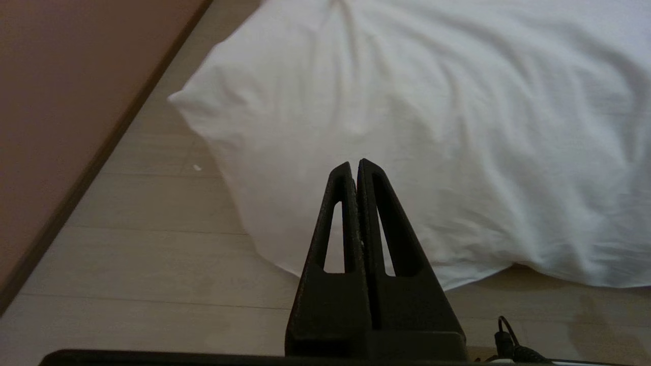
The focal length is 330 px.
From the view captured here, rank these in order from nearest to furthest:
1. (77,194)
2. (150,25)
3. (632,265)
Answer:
1. (632,265)
2. (77,194)
3. (150,25)

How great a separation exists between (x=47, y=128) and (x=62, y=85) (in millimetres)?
130

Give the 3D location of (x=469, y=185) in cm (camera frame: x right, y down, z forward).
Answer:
(18.6, -0.2, 43.5)

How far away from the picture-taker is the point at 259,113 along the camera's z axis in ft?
1.48

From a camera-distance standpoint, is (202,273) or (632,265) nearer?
(632,265)

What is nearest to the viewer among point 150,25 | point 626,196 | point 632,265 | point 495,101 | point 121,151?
point 495,101

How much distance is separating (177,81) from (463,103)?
1256 millimetres

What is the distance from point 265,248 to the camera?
2.169 feet

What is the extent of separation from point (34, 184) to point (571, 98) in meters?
1.11

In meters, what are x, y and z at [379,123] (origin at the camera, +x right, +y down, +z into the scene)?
(0.067, -0.079, 0.418)

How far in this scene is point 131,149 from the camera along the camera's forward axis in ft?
3.57

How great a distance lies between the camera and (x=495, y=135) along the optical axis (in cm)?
40.5

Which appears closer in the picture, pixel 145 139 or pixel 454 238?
pixel 454 238

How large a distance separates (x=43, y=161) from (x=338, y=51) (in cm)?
86.5

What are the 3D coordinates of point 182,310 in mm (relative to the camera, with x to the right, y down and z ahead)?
(-324, 280, 759)

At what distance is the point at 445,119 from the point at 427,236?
18.1 centimetres

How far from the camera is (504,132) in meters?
0.40

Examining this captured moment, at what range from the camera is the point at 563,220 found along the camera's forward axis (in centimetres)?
45.0

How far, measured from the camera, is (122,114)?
113.6cm

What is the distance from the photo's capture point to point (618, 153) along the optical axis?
1.351ft

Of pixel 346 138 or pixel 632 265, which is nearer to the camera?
pixel 346 138

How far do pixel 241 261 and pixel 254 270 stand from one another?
0.138 feet

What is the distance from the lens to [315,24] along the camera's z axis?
0.42 m
